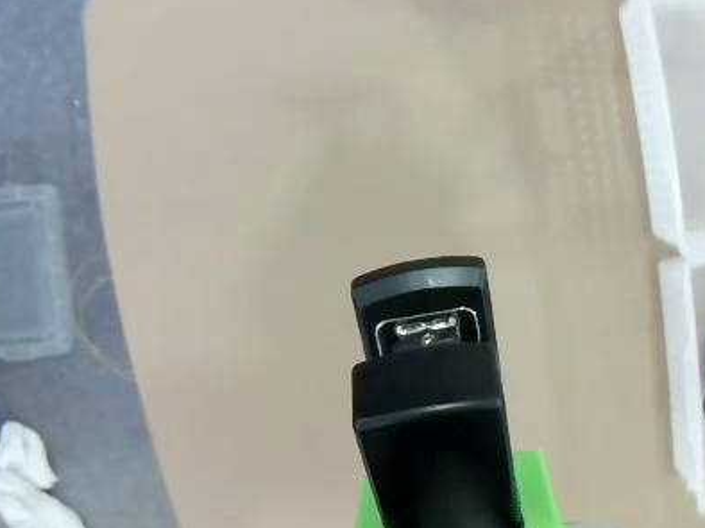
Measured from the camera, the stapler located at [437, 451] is 10.7 cm away.
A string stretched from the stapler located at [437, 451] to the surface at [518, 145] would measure 41.7 cm.
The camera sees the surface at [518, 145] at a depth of 48.8 cm.
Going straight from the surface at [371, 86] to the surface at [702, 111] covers 29.2 cm.
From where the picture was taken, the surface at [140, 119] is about 45.1 cm away.
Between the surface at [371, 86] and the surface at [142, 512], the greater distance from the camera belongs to the surface at [142, 512].
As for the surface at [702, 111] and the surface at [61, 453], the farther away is the surface at [61, 453].
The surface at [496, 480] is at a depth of 10.8 cm.
